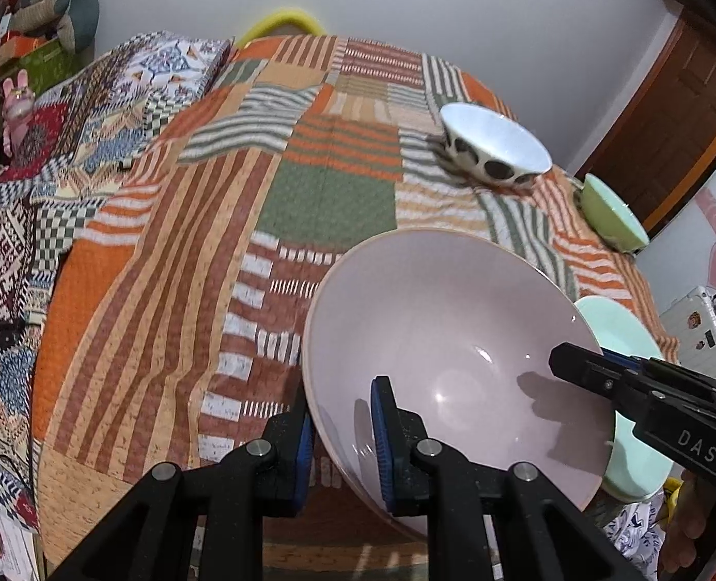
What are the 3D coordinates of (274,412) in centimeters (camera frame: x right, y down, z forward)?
(-4.3, 6.3, 15.2)

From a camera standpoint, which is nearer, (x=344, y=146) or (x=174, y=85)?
(x=344, y=146)

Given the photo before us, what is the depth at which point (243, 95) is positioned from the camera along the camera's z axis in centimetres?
41.6

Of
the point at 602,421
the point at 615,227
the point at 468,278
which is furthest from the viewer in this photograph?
the point at 615,227

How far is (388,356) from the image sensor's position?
0.154 meters

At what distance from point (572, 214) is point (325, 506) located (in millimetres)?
443

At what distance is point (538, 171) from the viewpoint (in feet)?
0.914

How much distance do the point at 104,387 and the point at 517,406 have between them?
0.827ft

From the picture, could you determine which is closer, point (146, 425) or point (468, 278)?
point (146, 425)

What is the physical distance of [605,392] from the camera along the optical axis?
11.1cm

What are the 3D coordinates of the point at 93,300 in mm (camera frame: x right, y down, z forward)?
(-205, 5, 184)

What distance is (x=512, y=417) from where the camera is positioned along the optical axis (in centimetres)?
14.9

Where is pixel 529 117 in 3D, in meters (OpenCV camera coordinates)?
(1.088, -1.102, 1.578)

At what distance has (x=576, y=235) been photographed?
1.105ft

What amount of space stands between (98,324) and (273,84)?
466 mm

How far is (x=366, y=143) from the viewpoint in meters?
0.317

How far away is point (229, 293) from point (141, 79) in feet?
1.749

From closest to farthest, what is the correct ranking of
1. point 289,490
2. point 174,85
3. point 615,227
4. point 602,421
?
point 289,490
point 602,421
point 615,227
point 174,85

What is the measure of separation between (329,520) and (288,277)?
5.78 inches

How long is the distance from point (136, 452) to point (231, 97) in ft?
1.655

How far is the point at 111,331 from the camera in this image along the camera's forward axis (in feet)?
0.568

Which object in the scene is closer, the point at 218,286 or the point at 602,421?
the point at 602,421

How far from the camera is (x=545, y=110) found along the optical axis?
1.520 m
